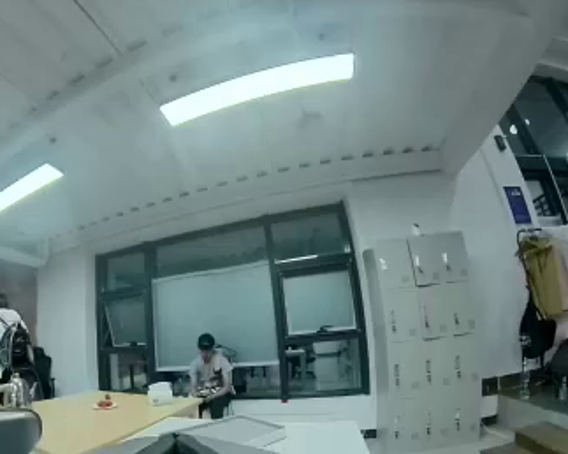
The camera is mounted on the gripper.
The point at [259, 104] and the point at [83, 113]: distance? (Unit: m) 1.36 m.
The point at [352, 250] and the point at [192, 159]: distance? (Unit: m) 1.96 m.
The point at [106, 168] and the point at [342, 377]: distance? (Unit: m) 3.30 m.
How far does the camera sit from the point at [83, 113]? (Unit: m) 1.67 m.
Looking at this photo, what's the depth of the point at [197, 85]? (Unit: m) 1.84 m.
Need depth of the point at [259, 104] from the camera. (Unit: m) 2.22 m.
